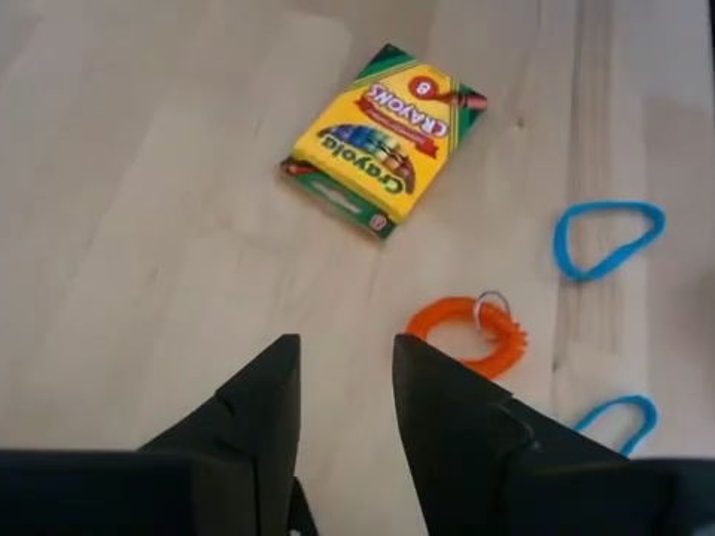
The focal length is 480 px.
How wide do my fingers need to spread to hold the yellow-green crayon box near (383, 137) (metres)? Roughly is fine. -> 0.07
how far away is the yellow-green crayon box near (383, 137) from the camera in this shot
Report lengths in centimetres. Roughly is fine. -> 26
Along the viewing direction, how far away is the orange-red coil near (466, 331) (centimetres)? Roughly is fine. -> 24
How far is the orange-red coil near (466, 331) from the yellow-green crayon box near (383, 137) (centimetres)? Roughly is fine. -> 11
